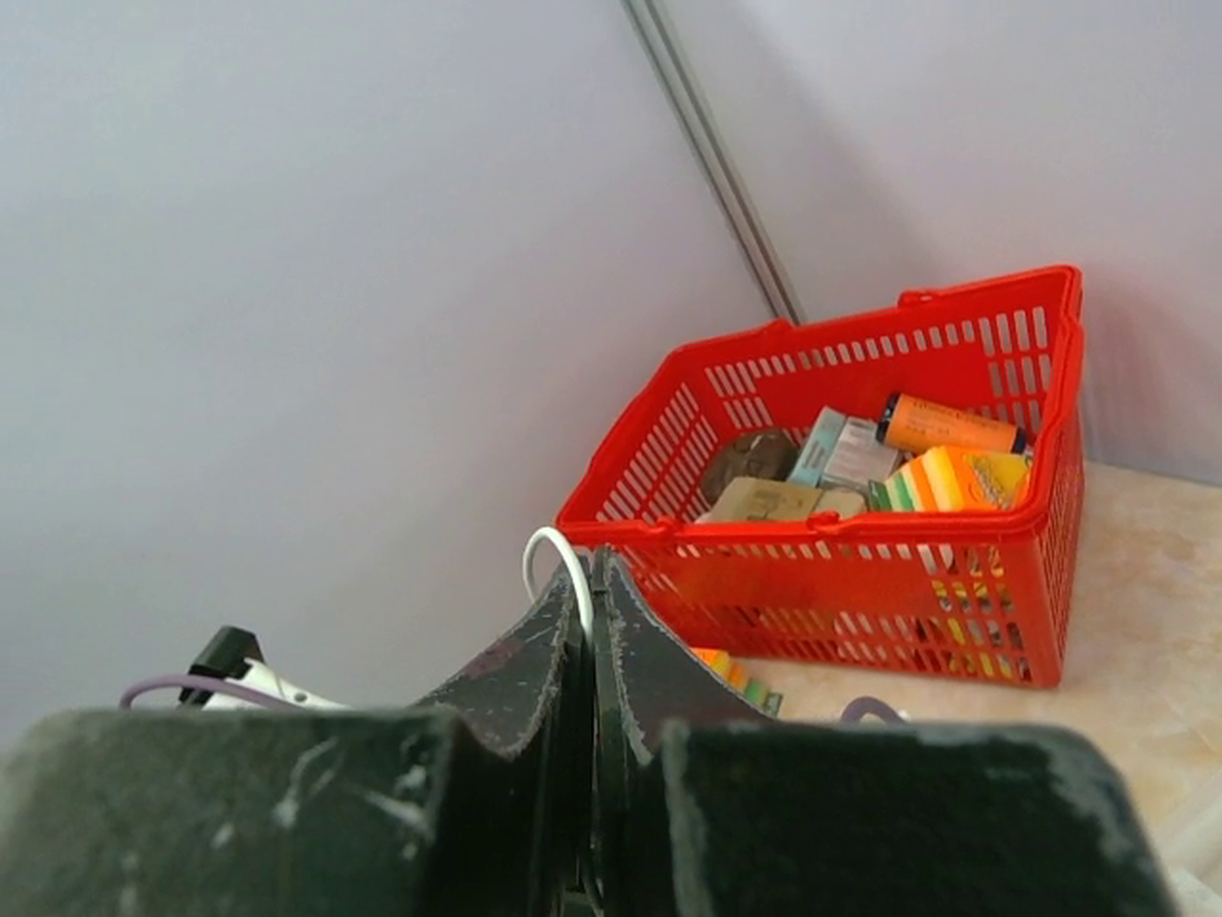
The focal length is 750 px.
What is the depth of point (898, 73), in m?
0.676
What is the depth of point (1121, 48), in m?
0.533
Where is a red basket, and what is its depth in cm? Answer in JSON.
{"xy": [927, 593], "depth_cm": 58.6}
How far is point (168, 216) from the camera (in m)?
0.667
